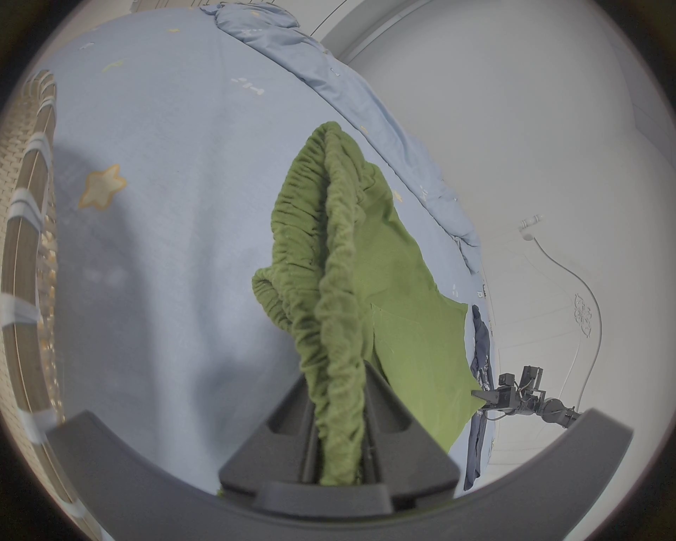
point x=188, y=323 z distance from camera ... 82mm
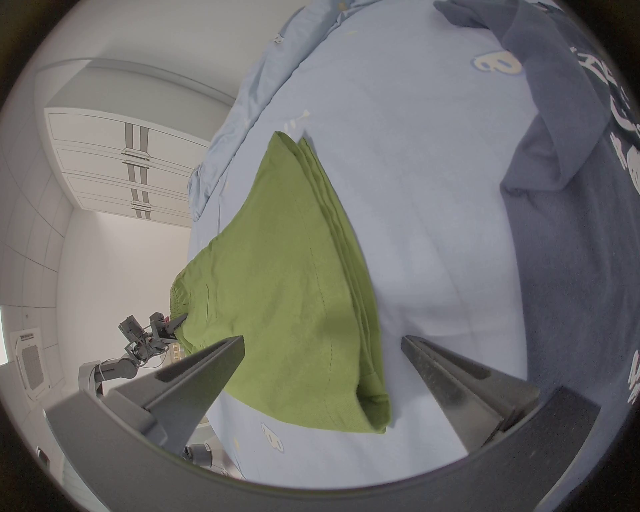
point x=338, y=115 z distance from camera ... 139mm
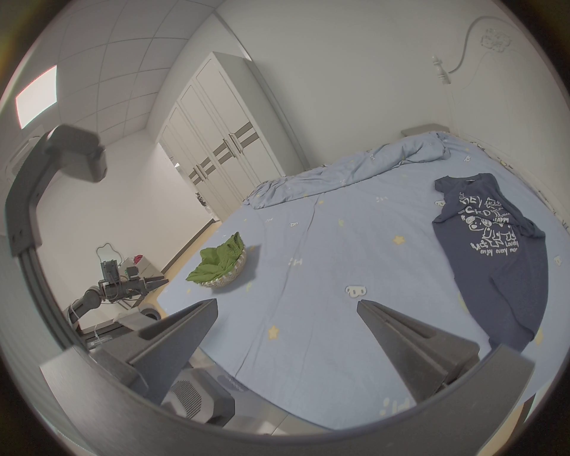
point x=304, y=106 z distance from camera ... 1419mm
